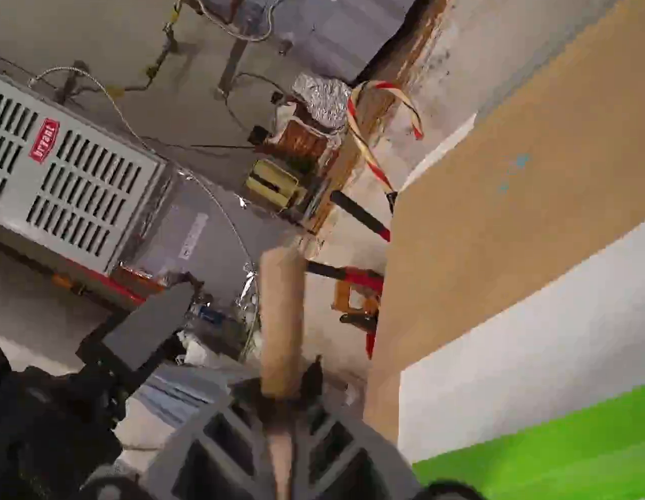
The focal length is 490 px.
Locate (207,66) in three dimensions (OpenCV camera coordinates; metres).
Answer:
(-0.460, -0.759, 1.963)

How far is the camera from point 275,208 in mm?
1622

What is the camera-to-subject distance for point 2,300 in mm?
1417

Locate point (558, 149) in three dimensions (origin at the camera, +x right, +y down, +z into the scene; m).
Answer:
(0.157, -0.067, 0.326)

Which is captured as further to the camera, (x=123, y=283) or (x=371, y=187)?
(x=123, y=283)

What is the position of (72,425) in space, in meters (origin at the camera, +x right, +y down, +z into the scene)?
(-0.137, 0.097, 0.251)

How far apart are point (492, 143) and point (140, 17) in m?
1.850

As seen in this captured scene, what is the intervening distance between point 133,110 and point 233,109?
0.406 metres

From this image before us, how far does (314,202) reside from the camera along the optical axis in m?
1.464

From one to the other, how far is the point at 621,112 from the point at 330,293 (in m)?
1.160

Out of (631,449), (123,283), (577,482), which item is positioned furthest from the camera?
(123,283)

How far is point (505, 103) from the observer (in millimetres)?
410

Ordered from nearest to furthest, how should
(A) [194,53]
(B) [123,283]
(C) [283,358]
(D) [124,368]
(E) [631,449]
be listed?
(C) [283,358], (E) [631,449], (D) [124,368], (B) [123,283], (A) [194,53]

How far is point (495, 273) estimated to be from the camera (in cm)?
32.3

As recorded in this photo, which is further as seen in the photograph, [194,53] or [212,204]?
[194,53]

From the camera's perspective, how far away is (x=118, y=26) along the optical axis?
182.1 centimetres

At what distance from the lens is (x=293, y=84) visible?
183.9cm

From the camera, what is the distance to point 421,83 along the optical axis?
1396 millimetres

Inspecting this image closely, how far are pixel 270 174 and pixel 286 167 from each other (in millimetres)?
232

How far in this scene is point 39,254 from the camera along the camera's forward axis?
1737 mm

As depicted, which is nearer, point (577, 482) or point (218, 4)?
point (577, 482)

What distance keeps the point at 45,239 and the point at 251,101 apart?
105.8 centimetres

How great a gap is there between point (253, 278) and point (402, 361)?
4.027 ft
